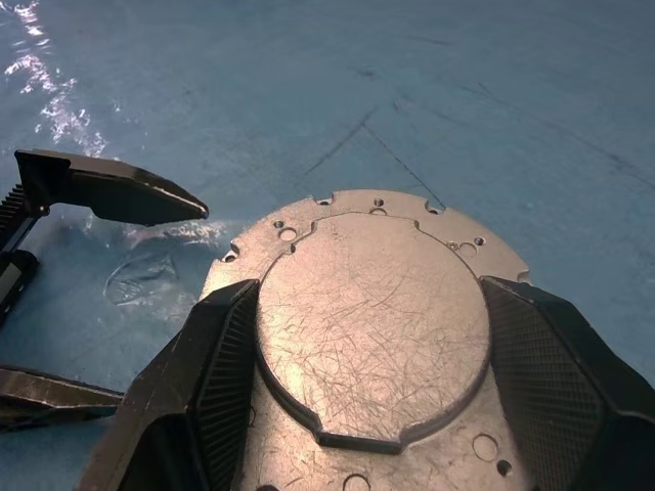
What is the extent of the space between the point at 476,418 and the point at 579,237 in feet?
0.420

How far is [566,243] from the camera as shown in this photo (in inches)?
6.85

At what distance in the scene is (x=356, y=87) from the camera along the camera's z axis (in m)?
0.268

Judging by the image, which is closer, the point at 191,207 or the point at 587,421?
the point at 587,421

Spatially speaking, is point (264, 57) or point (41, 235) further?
point (264, 57)

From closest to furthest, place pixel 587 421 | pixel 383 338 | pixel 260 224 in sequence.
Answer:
pixel 587 421 → pixel 383 338 → pixel 260 224

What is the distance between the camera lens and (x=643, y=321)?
0.147m

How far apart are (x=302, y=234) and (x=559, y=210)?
5.35 inches

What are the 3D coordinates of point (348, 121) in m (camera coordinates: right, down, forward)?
(0.016, -0.076, 0.243)

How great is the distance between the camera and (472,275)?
103 mm

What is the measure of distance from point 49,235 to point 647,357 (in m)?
0.251

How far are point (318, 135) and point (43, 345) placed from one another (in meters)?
0.169

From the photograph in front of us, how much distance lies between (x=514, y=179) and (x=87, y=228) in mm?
210

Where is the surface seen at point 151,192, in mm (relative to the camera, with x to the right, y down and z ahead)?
(-68, -21, 159)

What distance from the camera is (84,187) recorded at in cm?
16.1

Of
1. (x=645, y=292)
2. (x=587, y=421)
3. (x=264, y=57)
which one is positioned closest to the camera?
(x=587, y=421)

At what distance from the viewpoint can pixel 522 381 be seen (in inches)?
3.17

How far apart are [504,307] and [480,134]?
0.537ft

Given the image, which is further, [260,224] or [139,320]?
[139,320]

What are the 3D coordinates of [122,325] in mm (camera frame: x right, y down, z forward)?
(-83, 33, 165)

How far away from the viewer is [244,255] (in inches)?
4.42

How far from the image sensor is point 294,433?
0.083 m

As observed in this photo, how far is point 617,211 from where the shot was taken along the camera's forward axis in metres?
0.183
